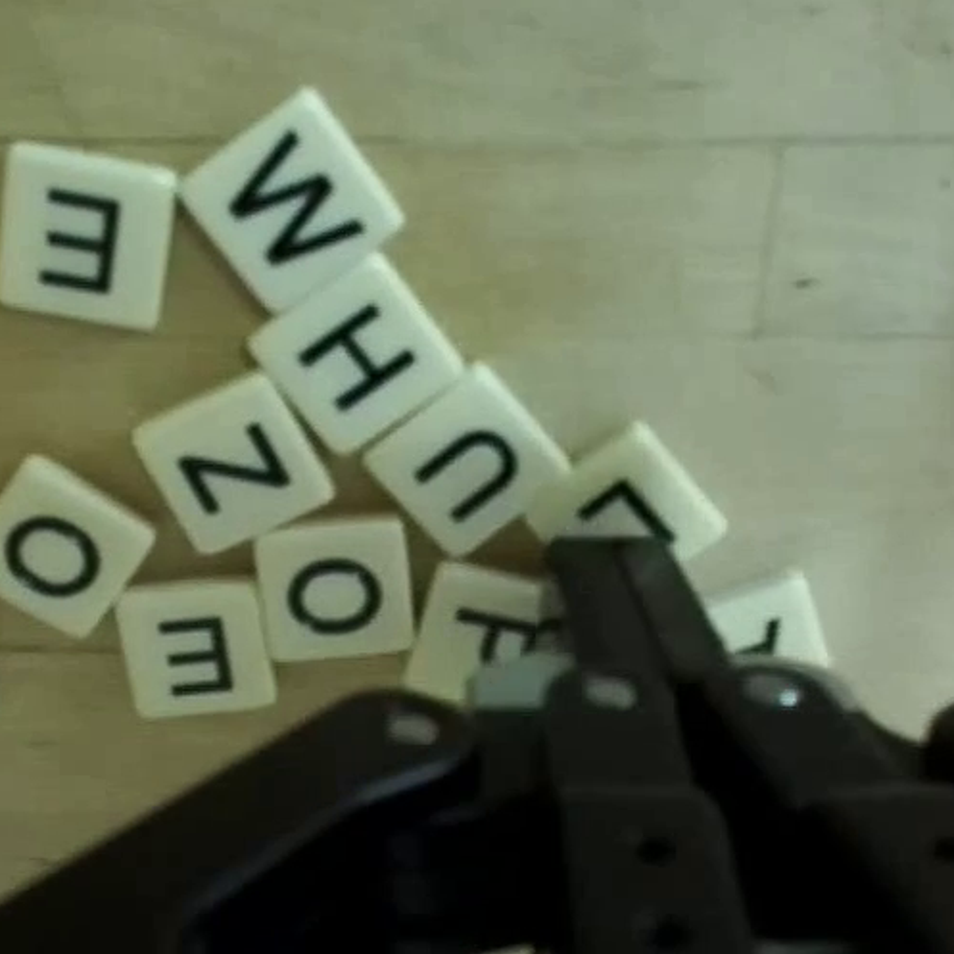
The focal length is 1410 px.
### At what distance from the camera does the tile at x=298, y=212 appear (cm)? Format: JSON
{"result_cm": 15.5}

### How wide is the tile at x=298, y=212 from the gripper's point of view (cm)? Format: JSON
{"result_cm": 1.9}

